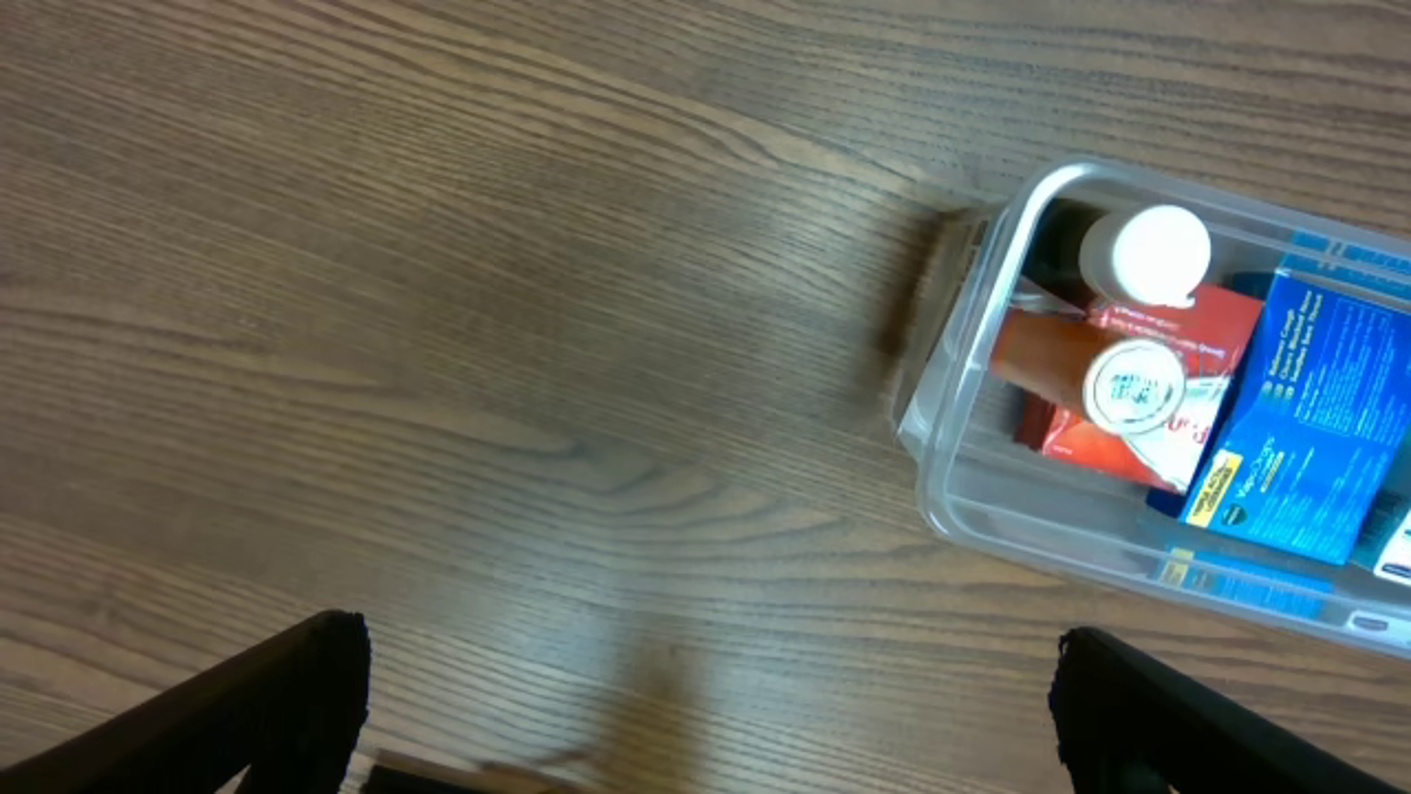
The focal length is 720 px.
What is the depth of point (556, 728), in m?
0.37
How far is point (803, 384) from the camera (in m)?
0.34
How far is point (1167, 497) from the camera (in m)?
0.32
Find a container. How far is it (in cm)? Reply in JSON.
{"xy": [1054, 517], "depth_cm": 29.4}
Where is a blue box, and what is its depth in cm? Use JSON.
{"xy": [1310, 433], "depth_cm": 30.0}
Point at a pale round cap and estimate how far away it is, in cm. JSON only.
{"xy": [1143, 256], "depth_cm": 21.3}
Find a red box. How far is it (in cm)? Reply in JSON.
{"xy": [1154, 459], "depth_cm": 30.6}
